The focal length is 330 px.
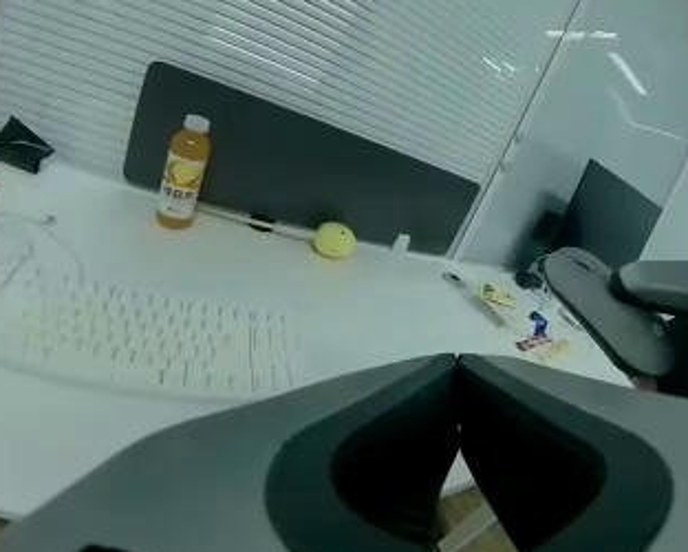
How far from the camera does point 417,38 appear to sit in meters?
0.54

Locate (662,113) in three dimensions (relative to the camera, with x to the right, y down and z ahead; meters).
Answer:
(1.159, -0.565, 0.753)

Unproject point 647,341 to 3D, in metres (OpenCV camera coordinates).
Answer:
(0.181, 0.053, 0.155)

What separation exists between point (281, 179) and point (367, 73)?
0.26 metres

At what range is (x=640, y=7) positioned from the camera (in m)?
0.51

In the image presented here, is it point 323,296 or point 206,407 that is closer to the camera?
point 206,407

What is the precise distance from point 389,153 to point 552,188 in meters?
0.55

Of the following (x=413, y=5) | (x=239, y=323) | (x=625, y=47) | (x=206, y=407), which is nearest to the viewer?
(x=206, y=407)

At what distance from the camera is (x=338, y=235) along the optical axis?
665 millimetres

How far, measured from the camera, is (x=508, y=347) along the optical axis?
0.60 m

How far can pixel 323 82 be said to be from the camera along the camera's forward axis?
570 mm

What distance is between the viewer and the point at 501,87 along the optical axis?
624 mm

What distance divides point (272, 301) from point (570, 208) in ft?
2.44

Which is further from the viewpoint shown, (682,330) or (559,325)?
(559,325)

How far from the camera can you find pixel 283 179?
64.7cm

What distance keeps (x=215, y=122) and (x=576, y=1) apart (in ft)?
2.93

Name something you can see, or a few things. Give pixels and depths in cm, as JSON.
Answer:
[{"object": "mouse", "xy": [528, 279], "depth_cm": 82.6}]

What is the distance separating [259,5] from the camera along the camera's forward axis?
0.47 meters
